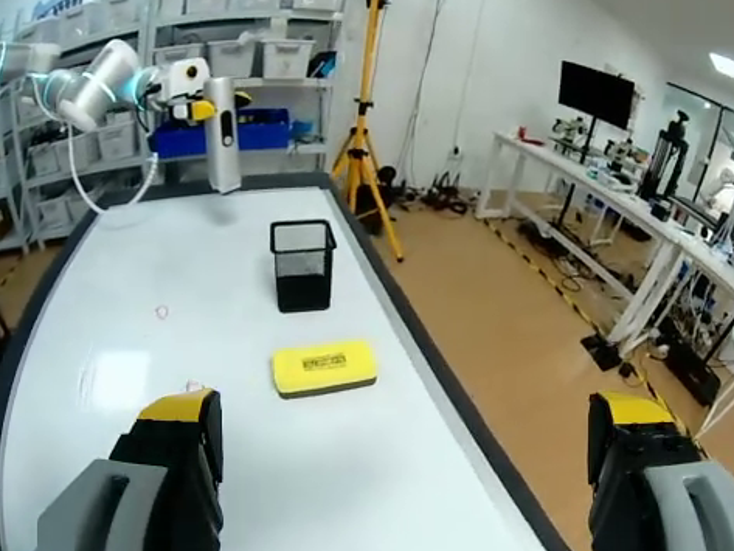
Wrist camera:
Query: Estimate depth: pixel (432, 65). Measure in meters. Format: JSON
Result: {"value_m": 2.230}
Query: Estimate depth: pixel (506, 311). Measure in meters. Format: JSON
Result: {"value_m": 1.672}
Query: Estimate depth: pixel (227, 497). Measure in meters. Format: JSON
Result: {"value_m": 0.224}
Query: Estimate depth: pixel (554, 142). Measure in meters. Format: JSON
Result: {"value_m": 2.368}
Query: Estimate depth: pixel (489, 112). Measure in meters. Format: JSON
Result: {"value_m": 2.610}
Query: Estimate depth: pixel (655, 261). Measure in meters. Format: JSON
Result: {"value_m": 1.127}
